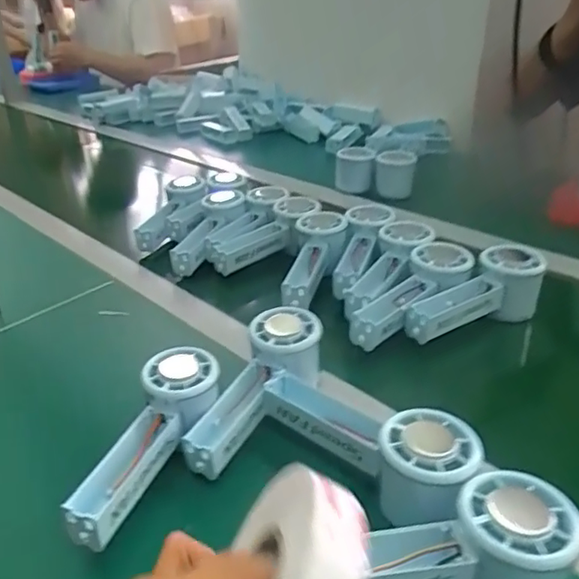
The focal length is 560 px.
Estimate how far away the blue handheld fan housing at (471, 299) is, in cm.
53.7
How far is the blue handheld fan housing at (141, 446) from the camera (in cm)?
39.3
